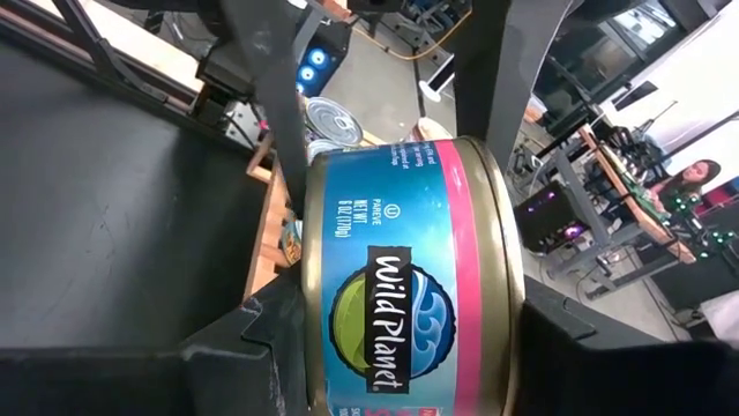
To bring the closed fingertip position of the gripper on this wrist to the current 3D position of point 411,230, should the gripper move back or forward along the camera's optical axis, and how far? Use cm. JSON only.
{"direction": "back", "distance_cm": 3.0}

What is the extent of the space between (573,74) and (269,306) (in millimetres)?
5723

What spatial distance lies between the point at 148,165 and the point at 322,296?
540 millimetres

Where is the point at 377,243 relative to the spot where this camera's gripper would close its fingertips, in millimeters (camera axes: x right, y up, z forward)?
(-9, 11, -31)

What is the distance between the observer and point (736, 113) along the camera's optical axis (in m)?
3.211

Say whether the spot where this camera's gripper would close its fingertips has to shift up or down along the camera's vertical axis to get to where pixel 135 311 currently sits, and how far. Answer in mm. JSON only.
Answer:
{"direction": "down", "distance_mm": 97}

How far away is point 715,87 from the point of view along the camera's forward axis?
3603 millimetres

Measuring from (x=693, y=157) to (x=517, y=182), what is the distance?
5.133 ft

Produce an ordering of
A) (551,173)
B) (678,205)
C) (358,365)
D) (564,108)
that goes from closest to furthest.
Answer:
1. (358,365)
2. (678,205)
3. (551,173)
4. (564,108)

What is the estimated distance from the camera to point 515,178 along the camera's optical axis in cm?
396.3

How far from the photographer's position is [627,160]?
137.57 inches

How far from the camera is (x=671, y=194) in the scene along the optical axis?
311.0 centimetres

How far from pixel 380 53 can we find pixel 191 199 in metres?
3.653

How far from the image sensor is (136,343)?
388mm

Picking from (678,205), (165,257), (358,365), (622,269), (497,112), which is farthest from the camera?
(622,269)

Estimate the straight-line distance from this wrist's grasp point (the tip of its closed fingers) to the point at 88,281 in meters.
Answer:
0.423

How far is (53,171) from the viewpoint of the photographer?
44.0 cm

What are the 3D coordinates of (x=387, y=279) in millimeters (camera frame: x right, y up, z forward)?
(4, -15, 76)

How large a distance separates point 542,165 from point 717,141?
1457 millimetres

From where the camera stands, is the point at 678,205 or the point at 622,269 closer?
the point at 678,205

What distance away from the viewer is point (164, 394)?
0.034m

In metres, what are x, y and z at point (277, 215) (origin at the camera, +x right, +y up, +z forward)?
(-0.091, -0.010, 0.378)

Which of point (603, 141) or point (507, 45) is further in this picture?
point (603, 141)

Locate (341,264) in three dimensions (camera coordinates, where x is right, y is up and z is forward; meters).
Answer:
(-0.006, -0.012, 0.078)

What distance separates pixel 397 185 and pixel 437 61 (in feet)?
15.132

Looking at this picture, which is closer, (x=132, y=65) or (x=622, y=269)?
(x=132, y=65)

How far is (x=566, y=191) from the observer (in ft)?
10.454
